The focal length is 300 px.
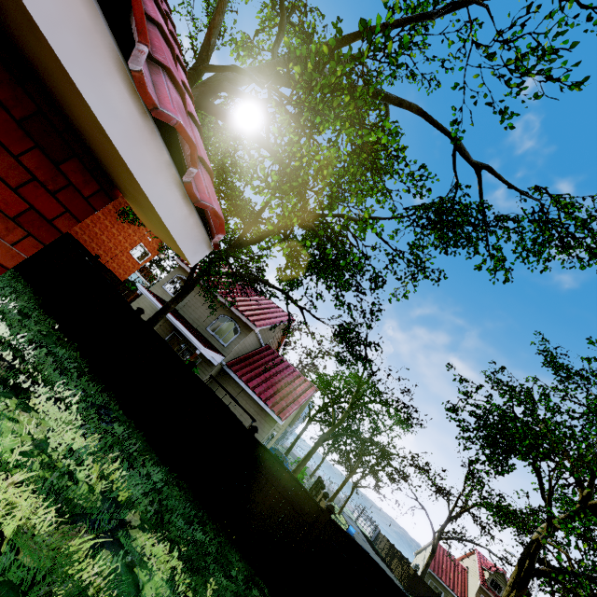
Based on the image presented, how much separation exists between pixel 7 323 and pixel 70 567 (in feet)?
23.0

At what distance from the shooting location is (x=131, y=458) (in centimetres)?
752

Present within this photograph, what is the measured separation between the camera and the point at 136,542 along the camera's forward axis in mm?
5367

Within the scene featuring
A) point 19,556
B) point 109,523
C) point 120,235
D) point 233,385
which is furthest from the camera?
point 120,235

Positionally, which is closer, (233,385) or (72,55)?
(72,55)

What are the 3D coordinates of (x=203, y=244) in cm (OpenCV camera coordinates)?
(-68, -38, 213)

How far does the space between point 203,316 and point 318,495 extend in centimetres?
1293

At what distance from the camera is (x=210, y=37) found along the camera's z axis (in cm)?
1003

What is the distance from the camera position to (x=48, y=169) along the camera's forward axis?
1.71 meters

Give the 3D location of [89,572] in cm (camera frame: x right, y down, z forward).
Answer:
(-287, 375, 409)

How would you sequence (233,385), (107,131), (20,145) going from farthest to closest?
(233,385) > (20,145) > (107,131)

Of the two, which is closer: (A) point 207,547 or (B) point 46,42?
(B) point 46,42

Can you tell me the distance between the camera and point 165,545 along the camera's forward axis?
5.93 metres

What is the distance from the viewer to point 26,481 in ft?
13.9

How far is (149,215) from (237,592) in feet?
27.7

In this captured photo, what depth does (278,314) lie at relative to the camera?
23125 millimetres

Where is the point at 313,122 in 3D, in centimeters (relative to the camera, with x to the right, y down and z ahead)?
(50, -567, 962)

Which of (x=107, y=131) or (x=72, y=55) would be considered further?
(x=107, y=131)

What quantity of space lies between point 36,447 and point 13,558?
2476mm

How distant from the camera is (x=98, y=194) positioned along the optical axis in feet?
6.54

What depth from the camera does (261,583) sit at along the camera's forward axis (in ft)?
24.5

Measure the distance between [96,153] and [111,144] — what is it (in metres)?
0.51

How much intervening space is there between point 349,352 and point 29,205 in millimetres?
13207
